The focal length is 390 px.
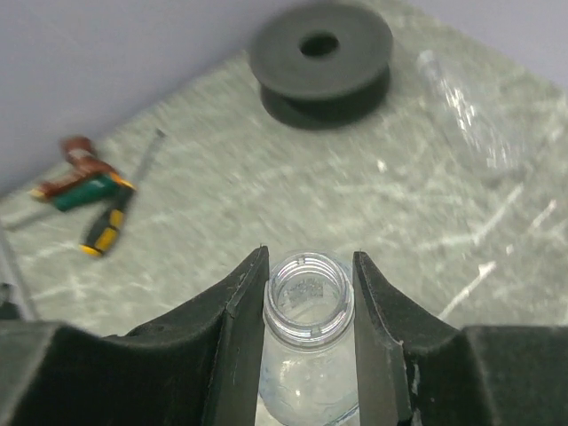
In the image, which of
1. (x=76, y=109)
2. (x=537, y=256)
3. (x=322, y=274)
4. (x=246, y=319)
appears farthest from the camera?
(x=76, y=109)

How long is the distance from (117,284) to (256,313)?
1.355 ft

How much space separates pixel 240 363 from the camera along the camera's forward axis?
3.80 inches

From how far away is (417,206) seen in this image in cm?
44.9

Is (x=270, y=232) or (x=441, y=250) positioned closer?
(x=441, y=250)

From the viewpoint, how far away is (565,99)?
482 millimetres

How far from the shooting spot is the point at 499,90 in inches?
20.12

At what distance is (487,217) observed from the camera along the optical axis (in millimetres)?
425

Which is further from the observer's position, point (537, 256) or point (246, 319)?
point (537, 256)

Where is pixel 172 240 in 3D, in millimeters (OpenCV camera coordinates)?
(-135, 34, 493)

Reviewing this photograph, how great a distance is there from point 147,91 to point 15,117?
0.172 meters

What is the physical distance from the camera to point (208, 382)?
0.073 meters

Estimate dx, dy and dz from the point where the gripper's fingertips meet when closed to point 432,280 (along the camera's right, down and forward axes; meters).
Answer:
(0.151, 0.056, 0.254)

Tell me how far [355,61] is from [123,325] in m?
0.423

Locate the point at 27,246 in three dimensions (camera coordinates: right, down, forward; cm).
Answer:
(-32.8, 4.3, 53.2)

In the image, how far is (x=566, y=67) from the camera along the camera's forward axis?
0.473 metres

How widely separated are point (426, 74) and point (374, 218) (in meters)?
0.233

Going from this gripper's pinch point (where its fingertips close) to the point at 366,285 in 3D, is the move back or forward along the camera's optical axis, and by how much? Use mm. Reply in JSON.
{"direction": "back", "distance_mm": 45}

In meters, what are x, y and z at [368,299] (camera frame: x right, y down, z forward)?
(0.021, 0.021, 0.094)

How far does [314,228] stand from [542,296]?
25.8 centimetres

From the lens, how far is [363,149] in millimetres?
505

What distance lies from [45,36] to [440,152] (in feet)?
1.680

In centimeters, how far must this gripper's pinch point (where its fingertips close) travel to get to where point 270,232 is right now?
32.4

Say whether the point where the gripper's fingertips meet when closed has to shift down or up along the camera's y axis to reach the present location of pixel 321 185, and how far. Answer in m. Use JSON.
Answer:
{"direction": "up", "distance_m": 0.053}

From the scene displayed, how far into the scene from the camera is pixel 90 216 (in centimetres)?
53.4

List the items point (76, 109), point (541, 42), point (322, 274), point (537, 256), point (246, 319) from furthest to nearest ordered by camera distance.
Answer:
point (76, 109) → point (541, 42) → point (537, 256) → point (322, 274) → point (246, 319)

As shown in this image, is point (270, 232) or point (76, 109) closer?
point (270, 232)
